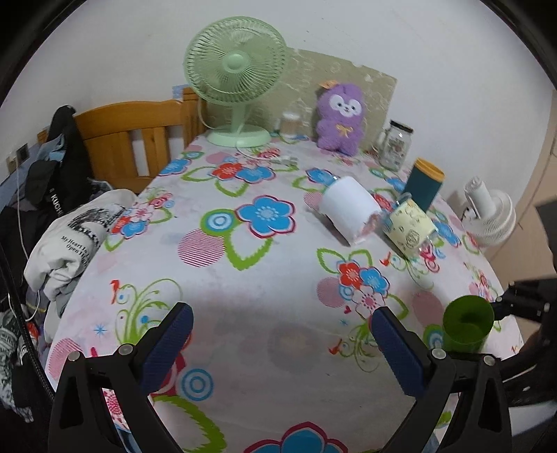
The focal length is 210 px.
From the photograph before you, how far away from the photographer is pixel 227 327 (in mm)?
175

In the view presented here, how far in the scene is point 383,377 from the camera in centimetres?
15.2

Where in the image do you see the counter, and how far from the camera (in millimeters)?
[264, 334], 176 millimeters

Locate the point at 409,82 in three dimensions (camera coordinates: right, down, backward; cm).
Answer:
(41.0, -51.3, -44.2)

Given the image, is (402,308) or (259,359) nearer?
(259,359)

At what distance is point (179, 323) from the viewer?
0.09 metres

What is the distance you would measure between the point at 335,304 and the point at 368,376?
0.08 metres

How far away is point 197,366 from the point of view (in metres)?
0.14

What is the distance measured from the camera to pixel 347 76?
18.29 inches

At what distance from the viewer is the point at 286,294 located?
209 millimetres

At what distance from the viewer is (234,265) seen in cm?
22.7

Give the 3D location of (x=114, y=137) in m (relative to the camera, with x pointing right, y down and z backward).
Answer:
(-0.604, -0.385, -0.526)

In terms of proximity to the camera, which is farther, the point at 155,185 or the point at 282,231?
the point at 155,185

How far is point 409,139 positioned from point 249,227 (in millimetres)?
517

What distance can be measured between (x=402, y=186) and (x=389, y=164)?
9.8 centimetres

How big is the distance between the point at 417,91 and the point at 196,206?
29.22 inches

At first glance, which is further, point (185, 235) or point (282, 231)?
point (282, 231)

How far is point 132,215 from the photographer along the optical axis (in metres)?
0.26
